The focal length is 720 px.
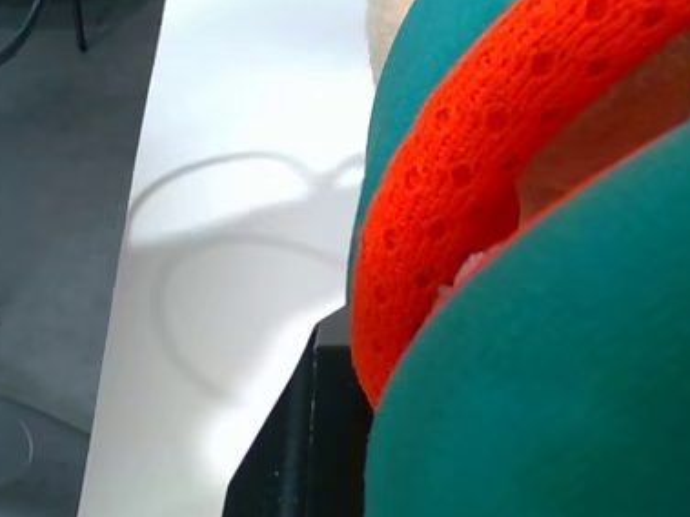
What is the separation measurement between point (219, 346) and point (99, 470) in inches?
2.90

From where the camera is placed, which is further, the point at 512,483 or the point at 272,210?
the point at 272,210

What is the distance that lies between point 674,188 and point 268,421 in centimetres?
4.2

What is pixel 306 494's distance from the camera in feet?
0.196

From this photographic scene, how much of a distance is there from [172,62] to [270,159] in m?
0.142

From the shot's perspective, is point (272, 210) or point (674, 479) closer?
point (674, 479)

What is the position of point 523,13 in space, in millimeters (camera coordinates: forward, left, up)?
(55, -14, 19)

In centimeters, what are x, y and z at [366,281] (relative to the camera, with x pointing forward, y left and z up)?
(6.2, -0.2, -0.2)

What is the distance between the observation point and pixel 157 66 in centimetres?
51.3

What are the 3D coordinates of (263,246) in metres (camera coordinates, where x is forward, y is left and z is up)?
(0.378, 0.043, 0.006)

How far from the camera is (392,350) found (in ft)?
0.207

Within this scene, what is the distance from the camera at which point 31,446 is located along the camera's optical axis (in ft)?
1.287

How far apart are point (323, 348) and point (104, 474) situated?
263 millimetres

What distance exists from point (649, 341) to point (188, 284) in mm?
327

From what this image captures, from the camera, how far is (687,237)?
2.02 inches

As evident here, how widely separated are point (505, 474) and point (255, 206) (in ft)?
1.161

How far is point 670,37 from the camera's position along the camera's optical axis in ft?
0.183

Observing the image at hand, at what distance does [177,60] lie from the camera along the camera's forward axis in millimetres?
516

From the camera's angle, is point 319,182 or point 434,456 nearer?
point 434,456

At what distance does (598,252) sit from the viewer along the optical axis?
0.053 metres

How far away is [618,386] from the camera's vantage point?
0.053 m
